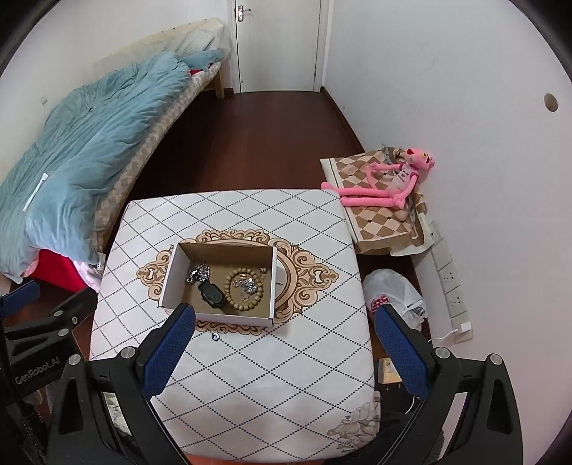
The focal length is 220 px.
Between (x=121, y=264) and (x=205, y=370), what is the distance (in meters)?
0.307

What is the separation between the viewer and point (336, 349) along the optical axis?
33.6 centimetres

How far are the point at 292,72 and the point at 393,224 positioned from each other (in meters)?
2.009

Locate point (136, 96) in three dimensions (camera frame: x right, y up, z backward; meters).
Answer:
(-0.724, 0.715, -0.713)

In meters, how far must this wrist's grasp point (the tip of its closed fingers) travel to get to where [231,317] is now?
0.207

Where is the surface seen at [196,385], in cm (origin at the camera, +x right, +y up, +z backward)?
(-14.7, -23.8, -29.4)

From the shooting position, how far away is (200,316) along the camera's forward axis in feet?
1.034

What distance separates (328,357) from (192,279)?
0.282 m

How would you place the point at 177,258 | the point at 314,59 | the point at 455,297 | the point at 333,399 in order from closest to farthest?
1. the point at 333,399
2. the point at 177,258
3. the point at 455,297
4. the point at 314,59

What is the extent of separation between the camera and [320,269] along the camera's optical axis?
0.416 meters

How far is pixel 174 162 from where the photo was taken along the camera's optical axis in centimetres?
128.0

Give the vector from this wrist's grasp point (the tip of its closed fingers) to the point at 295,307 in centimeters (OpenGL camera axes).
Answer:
(1.8, -7.6, -24.7)

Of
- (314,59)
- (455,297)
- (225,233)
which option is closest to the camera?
(225,233)

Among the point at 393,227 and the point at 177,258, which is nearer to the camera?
the point at 177,258

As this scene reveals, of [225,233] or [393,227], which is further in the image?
[393,227]

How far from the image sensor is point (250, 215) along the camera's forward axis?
0.480 metres

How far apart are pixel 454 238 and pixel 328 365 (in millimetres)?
584

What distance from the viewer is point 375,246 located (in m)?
0.724

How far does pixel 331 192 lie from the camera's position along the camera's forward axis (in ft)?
1.724

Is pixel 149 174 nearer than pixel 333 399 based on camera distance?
No

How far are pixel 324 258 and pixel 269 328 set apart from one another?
17.1 centimetres

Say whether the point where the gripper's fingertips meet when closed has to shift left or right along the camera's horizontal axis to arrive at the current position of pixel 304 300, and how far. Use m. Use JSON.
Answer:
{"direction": "right", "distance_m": 0.034}

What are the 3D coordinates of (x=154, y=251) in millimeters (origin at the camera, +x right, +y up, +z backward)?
(-286, -19, -426)

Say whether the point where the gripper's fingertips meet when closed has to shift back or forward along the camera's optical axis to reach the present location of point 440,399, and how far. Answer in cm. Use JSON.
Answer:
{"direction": "back", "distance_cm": 8.7}

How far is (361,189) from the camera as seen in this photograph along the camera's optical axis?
32.10 inches

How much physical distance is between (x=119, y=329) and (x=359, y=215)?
2.668 ft

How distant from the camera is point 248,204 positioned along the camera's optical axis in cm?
49.7
